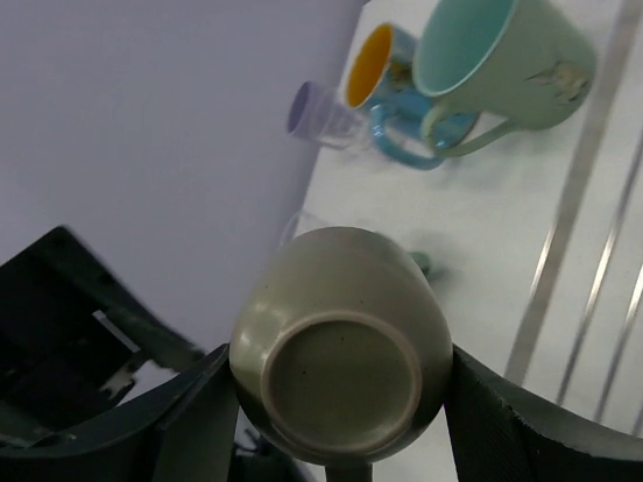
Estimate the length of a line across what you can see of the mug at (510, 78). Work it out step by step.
True size: about 13.2 cm
Opposite edges: (414, 78), (592, 78)
Size in the image = 592 - 414 = 178 px
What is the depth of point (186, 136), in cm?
74.7
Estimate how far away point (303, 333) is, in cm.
10.5
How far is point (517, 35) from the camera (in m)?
0.29
